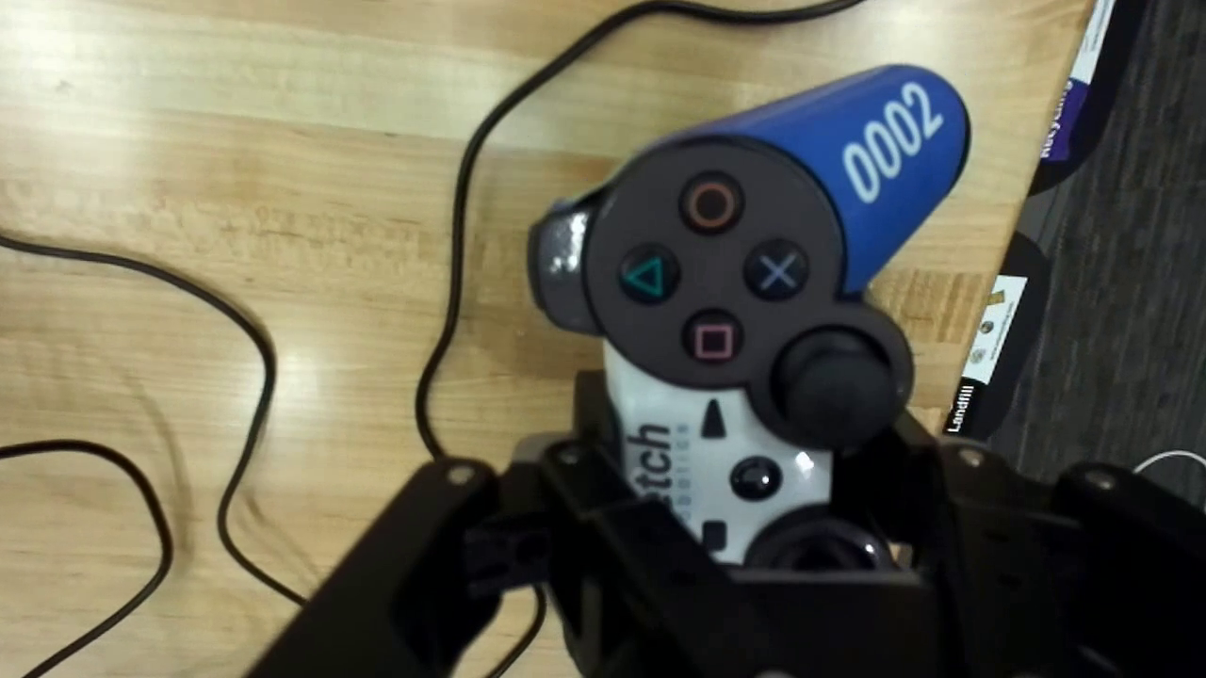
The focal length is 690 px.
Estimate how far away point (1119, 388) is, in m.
1.099
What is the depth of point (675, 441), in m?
0.137
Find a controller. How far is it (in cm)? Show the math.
Position in the image: (709, 262)
Opposite edges: (708, 123), (870, 437)
Apparent size = √((870 − 708)² + (437 − 123)²) = 353 px
Real size ≈ 6.5 cm
Distance = focal length × real size / apparent size = 690 × 6.5 / 353 = 12.7 cm
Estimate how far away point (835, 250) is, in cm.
12.4
